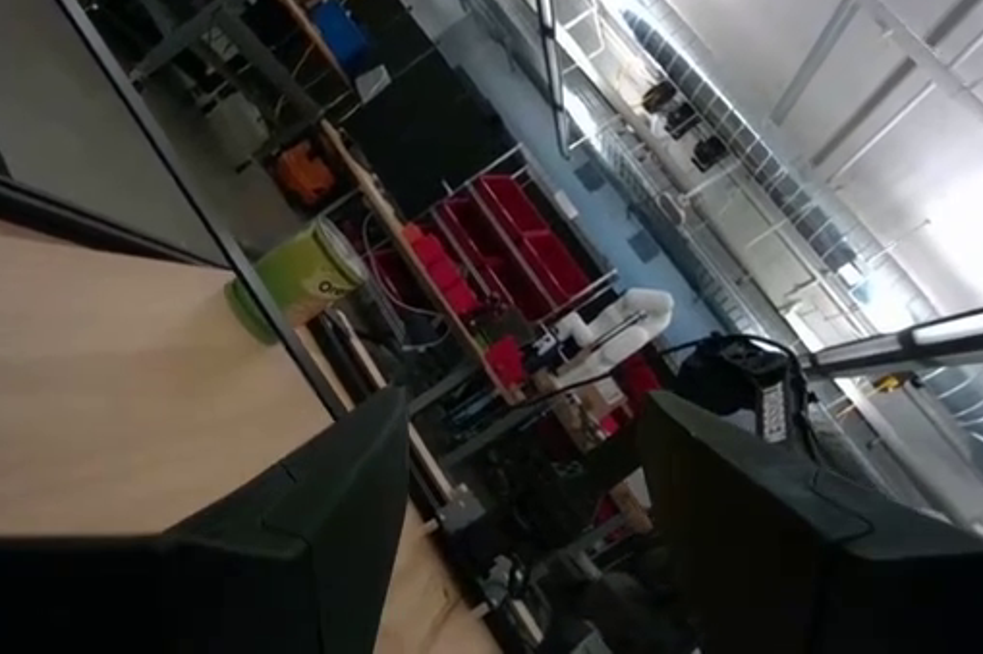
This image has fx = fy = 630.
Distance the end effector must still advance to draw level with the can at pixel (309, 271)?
Something like 403 mm.

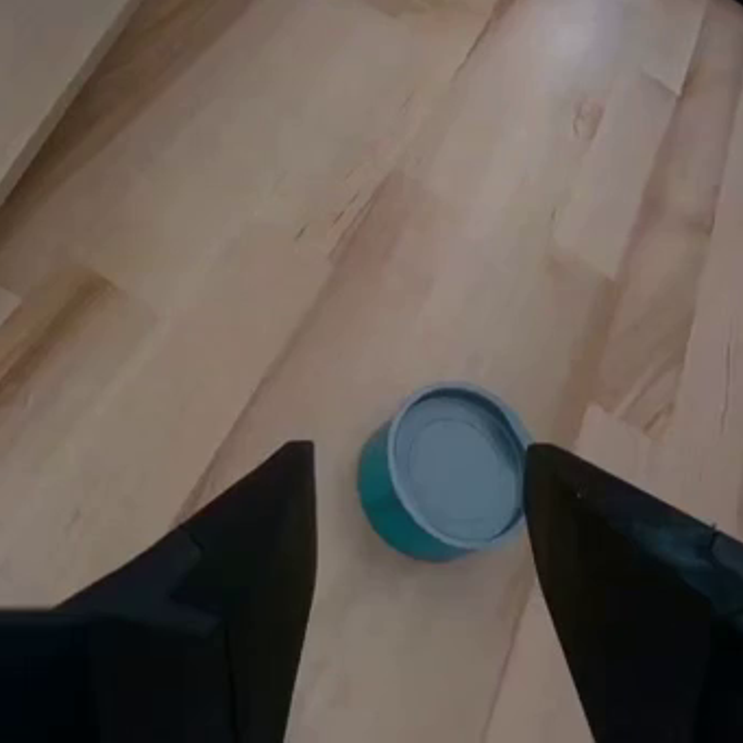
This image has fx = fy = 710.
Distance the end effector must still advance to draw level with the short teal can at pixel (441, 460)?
Something like 149 mm.

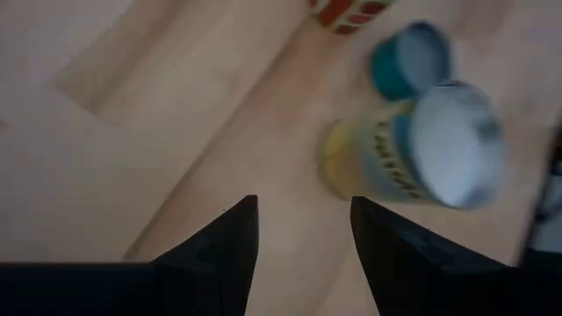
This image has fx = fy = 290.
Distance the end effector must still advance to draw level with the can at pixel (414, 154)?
Something like 35 mm.

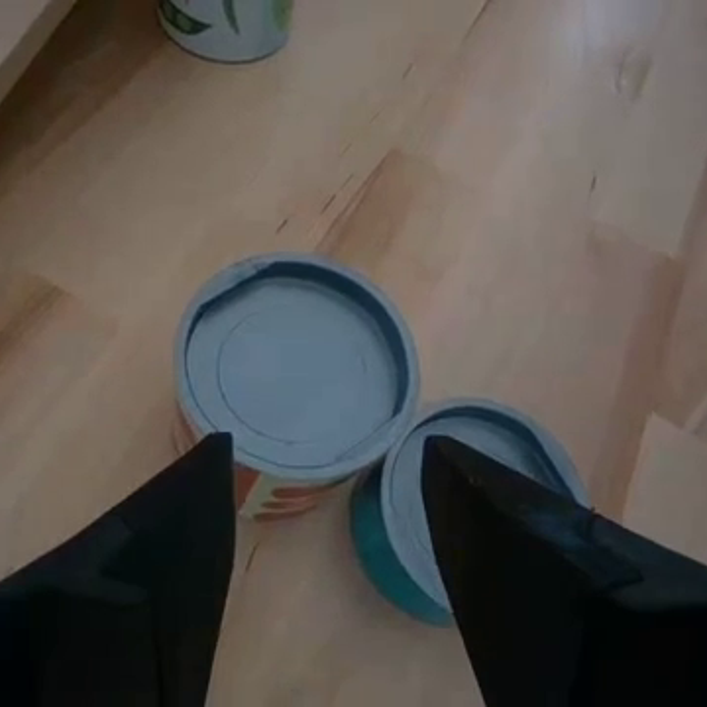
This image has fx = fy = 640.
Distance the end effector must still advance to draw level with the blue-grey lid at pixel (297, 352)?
Something like 70 mm.

